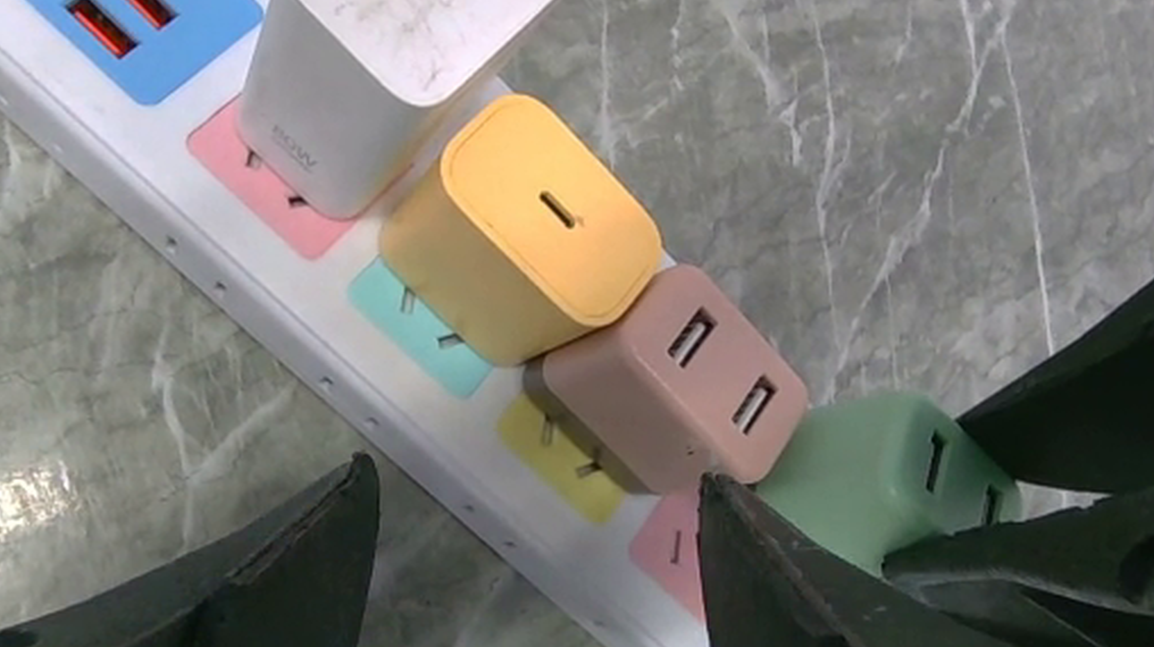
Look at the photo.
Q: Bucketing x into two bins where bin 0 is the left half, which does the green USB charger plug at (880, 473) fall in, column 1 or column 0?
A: Column 1
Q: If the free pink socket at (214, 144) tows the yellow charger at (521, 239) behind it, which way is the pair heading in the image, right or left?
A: Left
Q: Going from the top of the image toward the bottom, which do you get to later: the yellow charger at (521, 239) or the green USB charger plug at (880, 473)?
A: The green USB charger plug
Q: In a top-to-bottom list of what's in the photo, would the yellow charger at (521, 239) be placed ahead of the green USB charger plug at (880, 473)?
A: Yes
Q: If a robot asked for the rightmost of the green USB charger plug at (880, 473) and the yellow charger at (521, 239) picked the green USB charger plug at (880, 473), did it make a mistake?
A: No
